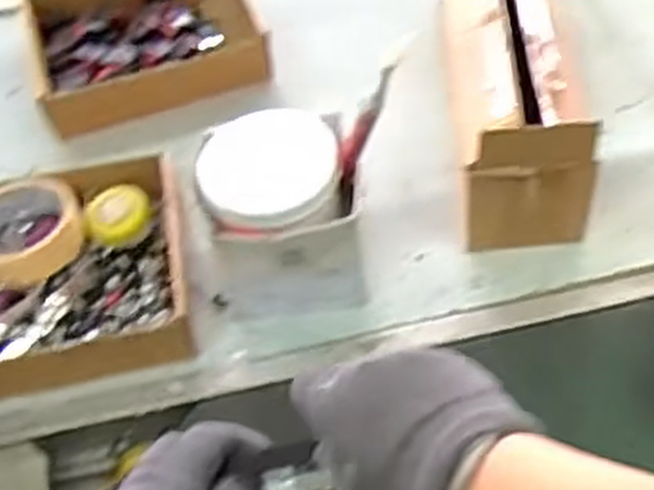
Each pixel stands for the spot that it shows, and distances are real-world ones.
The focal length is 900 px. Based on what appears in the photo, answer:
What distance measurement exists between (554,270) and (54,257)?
16.03 inches

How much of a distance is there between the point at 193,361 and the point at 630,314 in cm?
33.5

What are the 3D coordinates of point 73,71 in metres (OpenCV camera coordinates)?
(-0.250, -0.173, 0.903)

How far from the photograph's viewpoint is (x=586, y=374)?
668 millimetres

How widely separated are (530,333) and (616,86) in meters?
0.28

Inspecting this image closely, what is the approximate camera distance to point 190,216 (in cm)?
72.1

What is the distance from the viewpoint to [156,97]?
88.5cm

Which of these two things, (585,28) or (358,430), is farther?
(585,28)

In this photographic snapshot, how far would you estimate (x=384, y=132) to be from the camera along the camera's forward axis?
81.0 cm

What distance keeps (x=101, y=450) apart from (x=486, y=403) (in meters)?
0.41

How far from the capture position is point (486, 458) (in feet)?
1.17

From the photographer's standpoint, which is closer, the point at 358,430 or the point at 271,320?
the point at 358,430

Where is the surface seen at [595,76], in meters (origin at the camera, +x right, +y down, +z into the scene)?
(0.258, -0.162, 0.842)

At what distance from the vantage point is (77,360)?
711 millimetres

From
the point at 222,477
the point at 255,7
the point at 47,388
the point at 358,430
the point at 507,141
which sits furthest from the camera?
the point at 255,7

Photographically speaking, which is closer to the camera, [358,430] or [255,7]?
[358,430]

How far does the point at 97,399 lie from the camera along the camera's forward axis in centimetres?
70.4

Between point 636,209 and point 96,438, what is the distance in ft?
1.56

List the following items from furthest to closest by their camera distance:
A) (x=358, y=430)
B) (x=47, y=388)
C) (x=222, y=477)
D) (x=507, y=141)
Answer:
(x=47, y=388)
(x=507, y=141)
(x=222, y=477)
(x=358, y=430)

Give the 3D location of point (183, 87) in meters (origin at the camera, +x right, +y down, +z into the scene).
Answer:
(-0.141, -0.156, 0.894)

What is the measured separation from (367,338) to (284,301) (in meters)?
0.07

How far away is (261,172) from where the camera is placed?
2.168 feet

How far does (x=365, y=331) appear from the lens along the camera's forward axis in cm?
71.0
